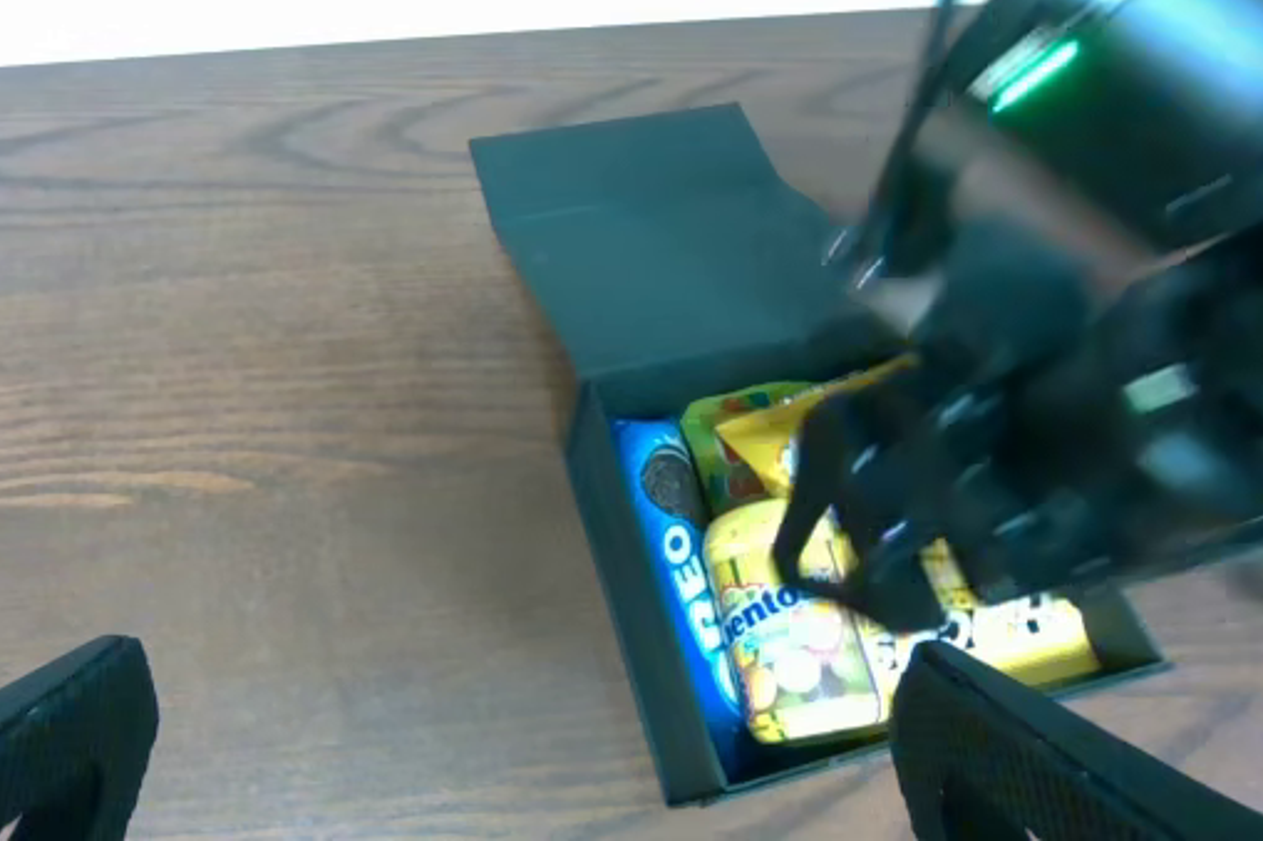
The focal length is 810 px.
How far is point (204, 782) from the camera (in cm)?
35.3
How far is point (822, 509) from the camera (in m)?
0.249
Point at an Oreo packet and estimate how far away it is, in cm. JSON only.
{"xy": [656, 465], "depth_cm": 39.0}
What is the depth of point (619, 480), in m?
0.358
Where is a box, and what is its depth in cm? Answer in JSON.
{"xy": [663, 241], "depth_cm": 48.8}
